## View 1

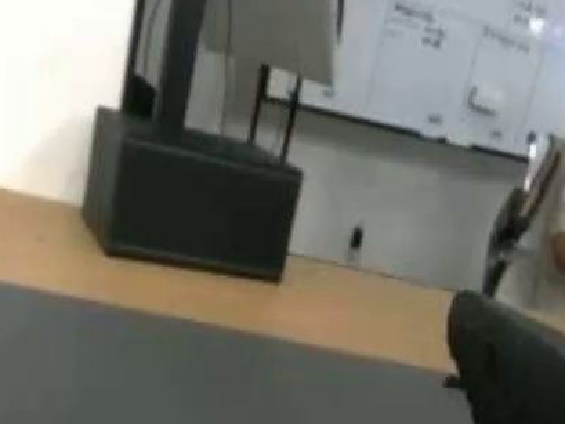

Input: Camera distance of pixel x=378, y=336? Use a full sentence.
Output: The distance between the lens and pixel x=378, y=336 is 0.702 metres.
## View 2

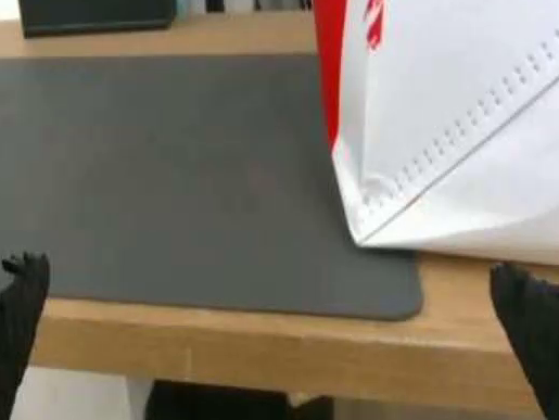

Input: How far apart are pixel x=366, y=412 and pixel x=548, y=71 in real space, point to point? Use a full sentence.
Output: The distance of pixel x=366, y=412 from pixel x=548, y=71 is about 1.321 metres.
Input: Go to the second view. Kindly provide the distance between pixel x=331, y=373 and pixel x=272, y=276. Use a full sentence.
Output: The segment joining pixel x=331, y=373 and pixel x=272, y=276 has a length of 0.044 metres.
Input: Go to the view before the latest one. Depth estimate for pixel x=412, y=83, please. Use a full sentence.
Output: The camera is separated from pixel x=412, y=83 by 3.129 metres.
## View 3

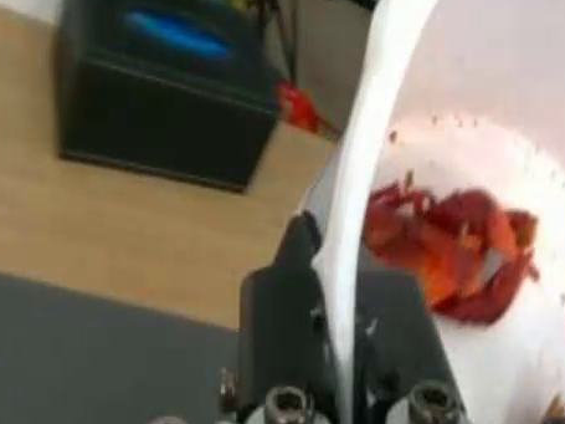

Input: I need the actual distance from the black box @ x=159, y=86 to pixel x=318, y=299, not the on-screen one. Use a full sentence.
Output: The black box @ x=159, y=86 and pixel x=318, y=299 are 0.460 metres apart.
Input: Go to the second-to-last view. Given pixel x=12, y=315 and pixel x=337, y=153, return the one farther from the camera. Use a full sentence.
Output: Of pixel x=12, y=315 and pixel x=337, y=153, the more distant from the viewpoint is pixel x=337, y=153.
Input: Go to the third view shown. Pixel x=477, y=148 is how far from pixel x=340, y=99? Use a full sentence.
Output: A string stretched from pixel x=340, y=99 to pixel x=477, y=148 would measure 2.564 metres.
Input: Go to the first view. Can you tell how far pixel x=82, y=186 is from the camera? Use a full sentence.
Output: The depth at pixel x=82, y=186 is 0.788 metres.
